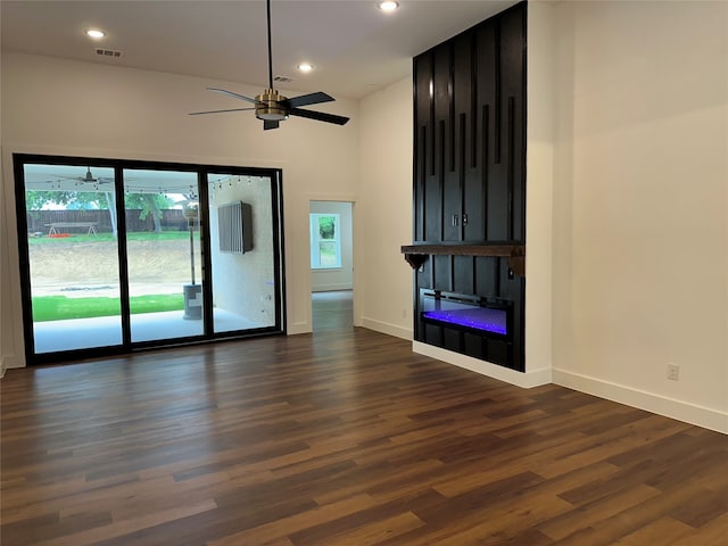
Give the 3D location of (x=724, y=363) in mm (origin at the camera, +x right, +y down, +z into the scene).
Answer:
(2590, 651, 3580)

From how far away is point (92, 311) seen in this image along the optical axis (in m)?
6.31

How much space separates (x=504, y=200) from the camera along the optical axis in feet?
15.7

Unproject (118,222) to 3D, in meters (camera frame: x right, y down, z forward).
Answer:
(-3.09, -0.64, 6.27)

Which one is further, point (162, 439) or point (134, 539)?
point (162, 439)

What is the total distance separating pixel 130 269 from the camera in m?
6.42

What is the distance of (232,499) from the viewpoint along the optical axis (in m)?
2.73

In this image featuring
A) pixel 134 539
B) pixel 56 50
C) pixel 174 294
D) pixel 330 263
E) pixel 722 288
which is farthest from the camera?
pixel 330 263

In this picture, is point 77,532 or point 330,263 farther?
point 330,263

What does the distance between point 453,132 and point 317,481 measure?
12.7 ft

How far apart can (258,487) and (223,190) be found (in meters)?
5.04

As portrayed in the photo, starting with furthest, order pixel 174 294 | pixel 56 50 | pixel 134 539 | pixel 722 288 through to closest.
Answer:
1. pixel 174 294
2. pixel 56 50
3. pixel 722 288
4. pixel 134 539

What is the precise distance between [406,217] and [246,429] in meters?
3.96

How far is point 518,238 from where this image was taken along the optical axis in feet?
15.3

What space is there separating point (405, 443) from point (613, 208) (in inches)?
104

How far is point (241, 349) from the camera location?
6.49 meters

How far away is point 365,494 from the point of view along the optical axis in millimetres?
2777

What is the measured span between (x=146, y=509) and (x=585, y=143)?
14.3ft

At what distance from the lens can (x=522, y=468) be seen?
306 centimetres

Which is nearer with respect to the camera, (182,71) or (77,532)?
(77,532)

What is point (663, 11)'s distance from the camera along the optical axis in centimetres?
381

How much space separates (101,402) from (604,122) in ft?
16.5

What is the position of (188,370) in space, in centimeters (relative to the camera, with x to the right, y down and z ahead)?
(-193, 107, 548)
